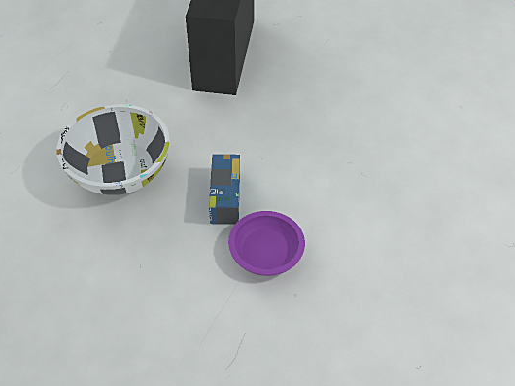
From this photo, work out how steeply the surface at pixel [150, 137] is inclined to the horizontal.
About 57°

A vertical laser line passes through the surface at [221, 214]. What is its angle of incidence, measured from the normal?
About 90°

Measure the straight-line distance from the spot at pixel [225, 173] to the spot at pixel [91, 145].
About 13 cm

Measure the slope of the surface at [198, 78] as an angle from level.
About 90°

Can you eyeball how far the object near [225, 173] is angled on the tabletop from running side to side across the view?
About 90°

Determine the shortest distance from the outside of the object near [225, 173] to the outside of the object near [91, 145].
About 4 cm

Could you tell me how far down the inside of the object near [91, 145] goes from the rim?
About 3 cm

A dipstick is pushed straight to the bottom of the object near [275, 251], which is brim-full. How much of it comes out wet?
About 1 cm

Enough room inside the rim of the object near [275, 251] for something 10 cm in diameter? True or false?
False

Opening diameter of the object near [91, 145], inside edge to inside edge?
About 9 cm

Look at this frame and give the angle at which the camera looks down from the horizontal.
About 51°

